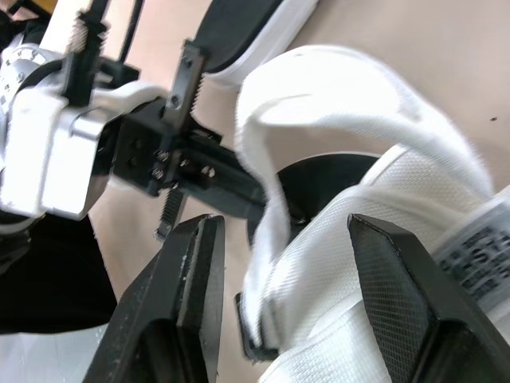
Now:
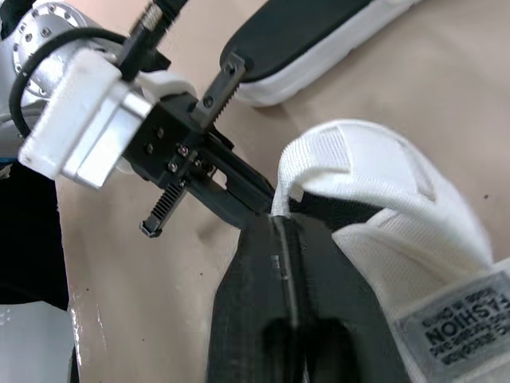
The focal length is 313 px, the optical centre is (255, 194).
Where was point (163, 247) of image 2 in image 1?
hidden
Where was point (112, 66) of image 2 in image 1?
[56, 97]
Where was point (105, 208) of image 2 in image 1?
[133, 226]
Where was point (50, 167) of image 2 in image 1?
[30, 206]
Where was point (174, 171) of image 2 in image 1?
[159, 177]
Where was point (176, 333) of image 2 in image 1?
hidden
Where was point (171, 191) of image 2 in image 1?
[171, 196]
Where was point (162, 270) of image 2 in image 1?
hidden
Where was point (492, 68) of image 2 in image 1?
out of view
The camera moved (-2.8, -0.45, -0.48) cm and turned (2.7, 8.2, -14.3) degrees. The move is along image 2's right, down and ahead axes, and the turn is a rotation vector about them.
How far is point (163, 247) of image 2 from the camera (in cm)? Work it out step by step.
Match in image 1: hidden, so can't triangulate
Estimated depth ≈ 23.9 cm
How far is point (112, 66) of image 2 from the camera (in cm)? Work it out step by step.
Match in image 1: (56, 97)
Lens distortion: small
Corrected for the turn = (56, 97) rotated by (-2.7, -8.2, 14.3) degrees = (24, 48)
Shift in x = 24 - 112 = -88 px
Pixels from centre = 24 - 255 = -231 px
Depth = (focal length · move right - pixels from centre · move ahead) / shift = (313 · (-2.8) - (-231) · (-0.48)) / (-88) = (-876.4 - 110.88) / (-88) = -987.28 / (-88) = 11.2 cm
